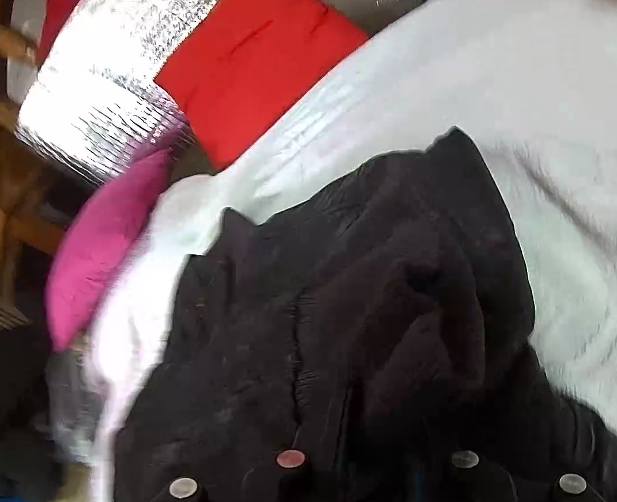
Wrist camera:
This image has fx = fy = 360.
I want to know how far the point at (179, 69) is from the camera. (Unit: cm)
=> 71.5 centimeters
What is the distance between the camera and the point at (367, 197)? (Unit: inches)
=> 9.3 inches
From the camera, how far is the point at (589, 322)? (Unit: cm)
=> 11.6 centimeters
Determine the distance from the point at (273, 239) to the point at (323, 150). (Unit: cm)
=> 11.7 centimeters
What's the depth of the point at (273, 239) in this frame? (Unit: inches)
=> 12.0 inches
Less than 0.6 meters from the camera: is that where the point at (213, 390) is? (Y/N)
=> Y
